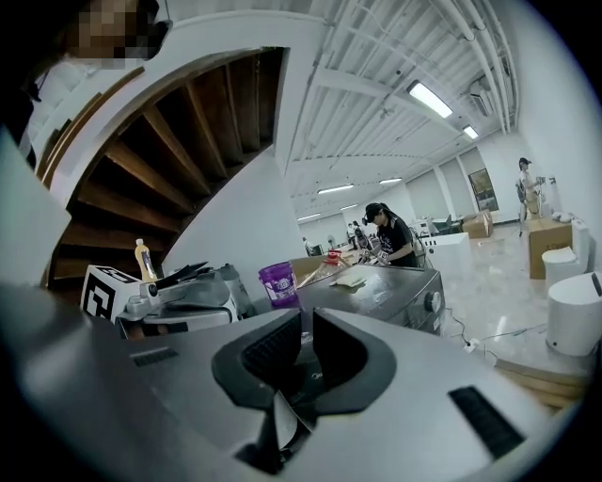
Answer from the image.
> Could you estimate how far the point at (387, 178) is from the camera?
Roughly 444.9 cm
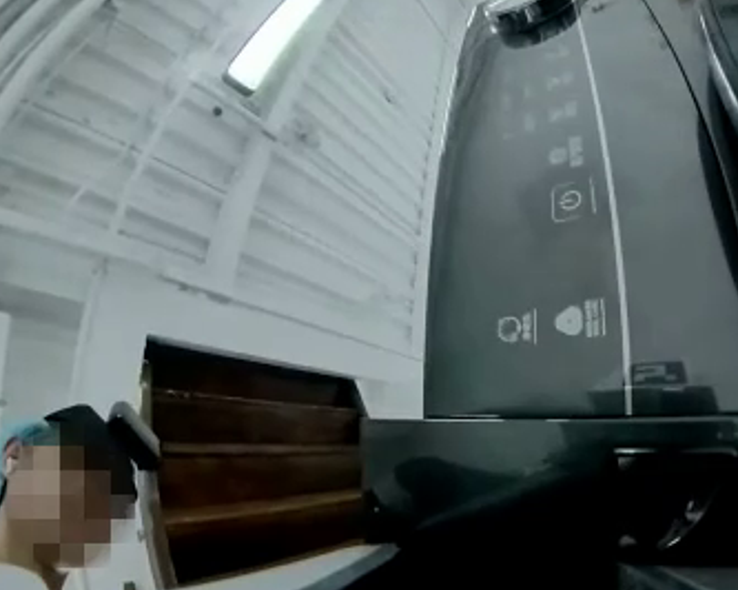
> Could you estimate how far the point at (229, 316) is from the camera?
Roughly 165.6 cm
